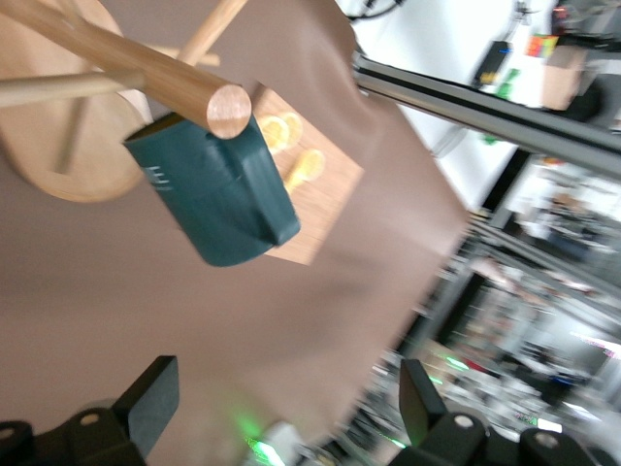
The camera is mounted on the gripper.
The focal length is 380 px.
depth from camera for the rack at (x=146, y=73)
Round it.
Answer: 19 cm
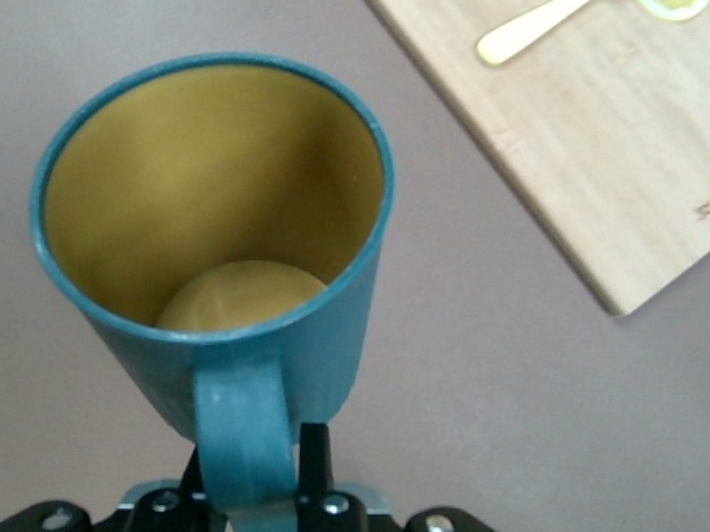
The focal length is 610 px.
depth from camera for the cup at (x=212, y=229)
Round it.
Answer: 19 cm
